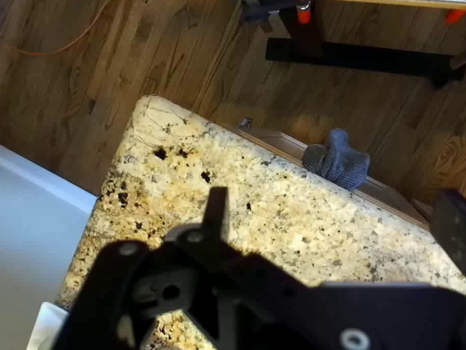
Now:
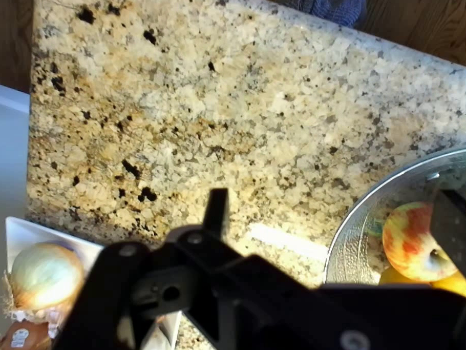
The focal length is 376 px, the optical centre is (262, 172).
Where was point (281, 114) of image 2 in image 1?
[298, 251]
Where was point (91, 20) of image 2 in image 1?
[163, 157]
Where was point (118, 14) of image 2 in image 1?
[185, 157]
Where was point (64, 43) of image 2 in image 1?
[137, 169]
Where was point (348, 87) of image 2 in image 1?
[353, 240]
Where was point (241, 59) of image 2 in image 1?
[273, 205]
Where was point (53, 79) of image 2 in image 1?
[120, 193]
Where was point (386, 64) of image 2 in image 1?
[383, 228]
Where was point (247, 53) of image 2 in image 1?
[278, 201]
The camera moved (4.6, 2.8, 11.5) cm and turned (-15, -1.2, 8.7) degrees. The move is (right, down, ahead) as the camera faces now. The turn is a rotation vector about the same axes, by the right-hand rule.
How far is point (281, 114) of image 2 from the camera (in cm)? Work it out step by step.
Match in image 1: (298, 251)
Lens distortion: small
Corrected for the turn = (298, 251) rotated by (15, 1.2, -8.7) degrees = (309, 145)
Parallax in y = 145 − 114 = 31 px
Pixels from centre = 145 − 172 = -27 px
Depth = (focal length × move down − pixels from centre × move ahead) ÷ parallax = (376 × 2.8 − (-27) × 11.5) ÷ 31 = (1052.8 − (-310.5)) ÷ 31 = 1363.3 ÷ 31 = 44.0 cm
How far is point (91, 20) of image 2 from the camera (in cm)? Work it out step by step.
Match in image 1: (163, 157)
Lens distortion: small
Corrected for the turn = (163, 157) rotated by (15, 1.2, -8.7) degrees = (159, 71)
Parallax in x = 159 − 91 = 68 px
Pixels from centre = 159 − 262 = -103 px
Depth = (focal length × move right − pixels from centre × move ahead) ÷ parallax = (376 × 4.6 − (-103) × 11.5) ÷ 68 = (1729.6 − (-1184.5)) ÷ 68 = 2914.1 ÷ 68 = 42.9 cm
